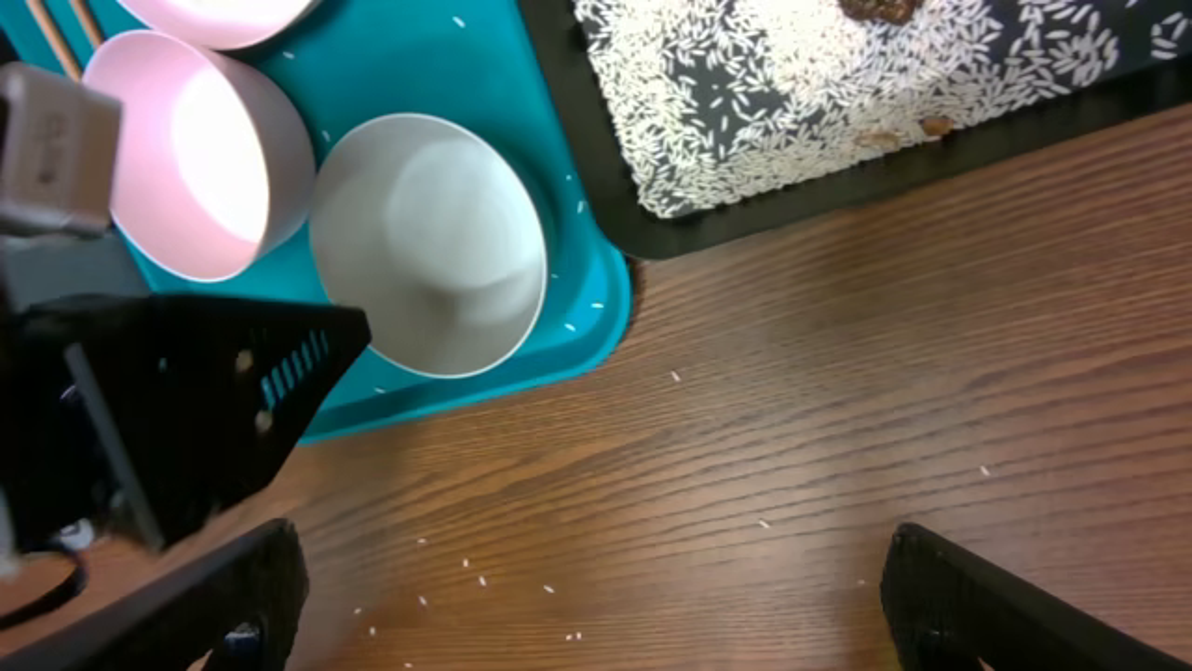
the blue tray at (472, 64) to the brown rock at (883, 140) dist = 182 mm
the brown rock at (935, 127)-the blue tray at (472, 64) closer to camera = the brown rock
